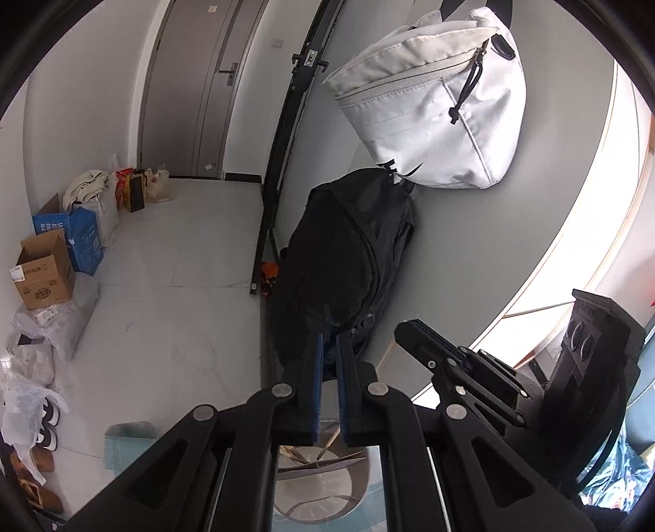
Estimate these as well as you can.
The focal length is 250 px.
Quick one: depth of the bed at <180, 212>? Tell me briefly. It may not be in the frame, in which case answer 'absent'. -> absent
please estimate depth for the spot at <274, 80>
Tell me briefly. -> 155.1 centimeters, roughly.
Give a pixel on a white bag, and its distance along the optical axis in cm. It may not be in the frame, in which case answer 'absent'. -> <434, 107>, 18.5 centimeters
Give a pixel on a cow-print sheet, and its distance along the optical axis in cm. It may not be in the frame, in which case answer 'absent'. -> absent
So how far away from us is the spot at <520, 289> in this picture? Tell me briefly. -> Around 23.7 centimeters.
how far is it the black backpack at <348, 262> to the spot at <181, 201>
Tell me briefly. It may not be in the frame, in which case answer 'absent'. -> Straight line: 172.8 centimeters.
